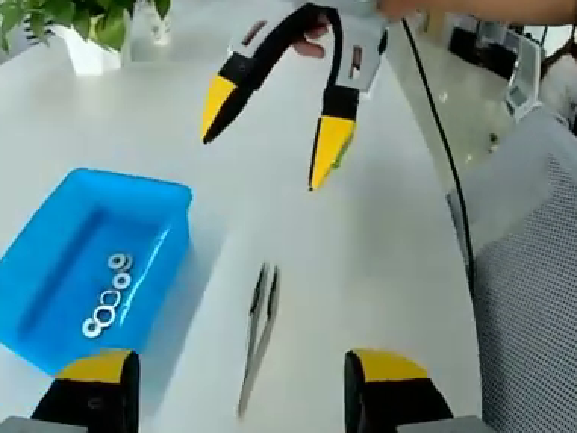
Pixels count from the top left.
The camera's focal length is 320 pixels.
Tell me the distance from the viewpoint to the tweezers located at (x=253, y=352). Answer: 20.8 centimetres.
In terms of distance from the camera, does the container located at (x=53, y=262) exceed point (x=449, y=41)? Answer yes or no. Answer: No.
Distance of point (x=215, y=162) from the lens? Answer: 34.8 centimetres.
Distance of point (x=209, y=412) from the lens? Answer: 17.3 centimetres.
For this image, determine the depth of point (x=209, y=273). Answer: 24.8 centimetres.
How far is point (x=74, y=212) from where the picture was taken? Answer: 24.2 centimetres.
